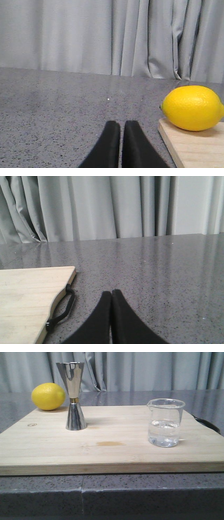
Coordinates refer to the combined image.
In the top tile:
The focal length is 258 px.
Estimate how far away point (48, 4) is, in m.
0.689
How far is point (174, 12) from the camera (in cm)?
68.7
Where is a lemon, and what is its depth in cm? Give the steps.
Position in the image: (194, 108)
Opposite edges: (174, 88), (212, 127)
Apparent span = √((212 - 174)² + (127 - 88)²) = 54 px
Physical span ≈ 7.5 cm
Depth = focal length × physical span / apparent span = 258 × 7.5 / 54 = 35.8 cm
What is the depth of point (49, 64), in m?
0.710
